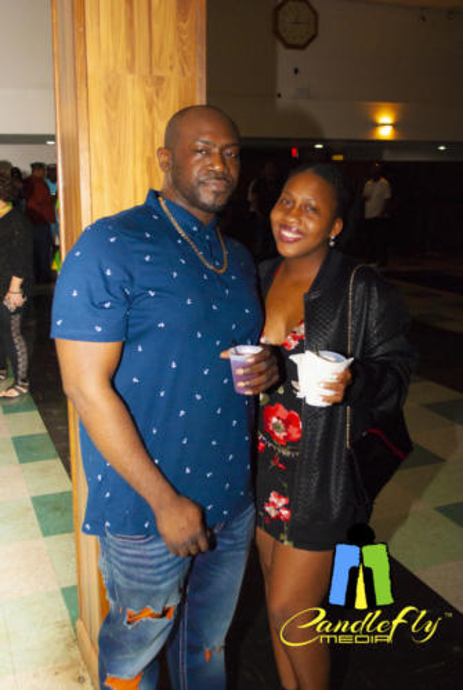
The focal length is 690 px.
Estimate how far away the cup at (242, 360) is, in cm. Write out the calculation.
Endpoints: (256, 345), (236, 392)
Real size ≈ 11.3 cm
Size in the image = √((256 − 236)² + (392 − 345)²) = 51 px
Distance from the camera = focal length × real size / size in the image = 690 × 11.3 / 51 = 152.9 cm
